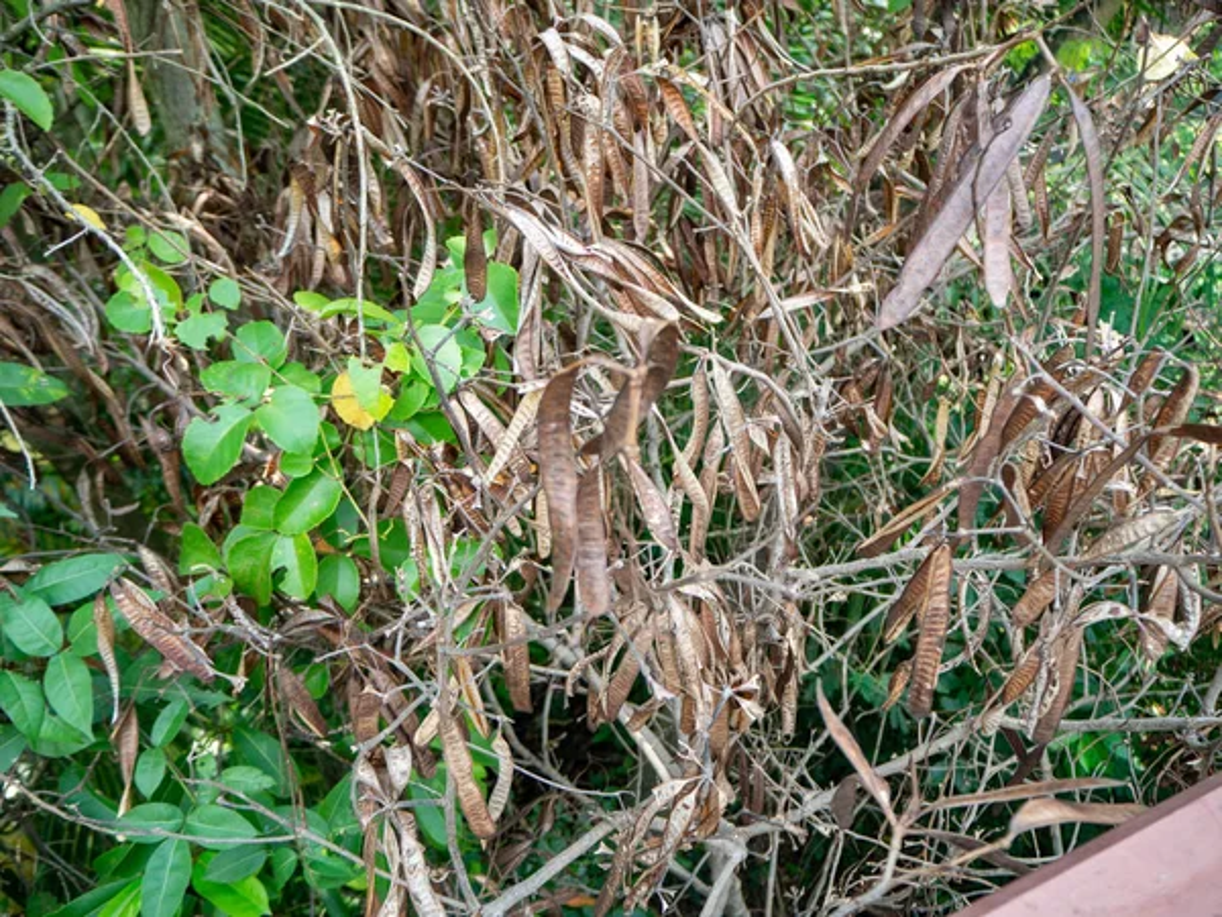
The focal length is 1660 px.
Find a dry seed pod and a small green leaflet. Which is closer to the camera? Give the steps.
Dry seed pod: at (559, 479), depth ≈ 81.4 cm
Small green leaflet: at (216, 443), depth ≈ 115.8 cm
Depths: 81.4 < 115.8
Closer to the camera: dry seed pod
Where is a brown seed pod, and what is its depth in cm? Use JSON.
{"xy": [931, 634], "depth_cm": 101.0}
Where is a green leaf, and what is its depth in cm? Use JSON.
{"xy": [74, 577], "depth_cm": 122.6}
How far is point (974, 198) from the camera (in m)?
0.887
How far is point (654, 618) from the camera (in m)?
1.093
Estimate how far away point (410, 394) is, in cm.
118.8
